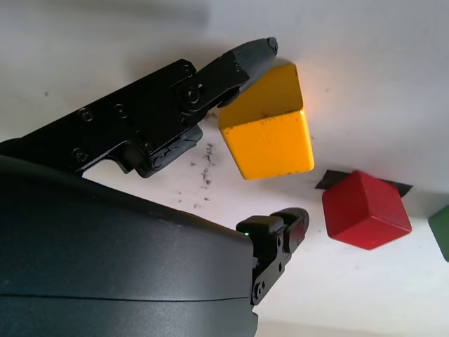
For this image, determine the depth of the green block at pixel <438, 221>. [millimetres]
278 mm
How wide is the red block at pixel <365, 215>, for grasping purposes (millimetres)?
69 mm
The red block at pixel <365, 215> or the yellow block at pixel <264, 129>, farther from camera?
The red block
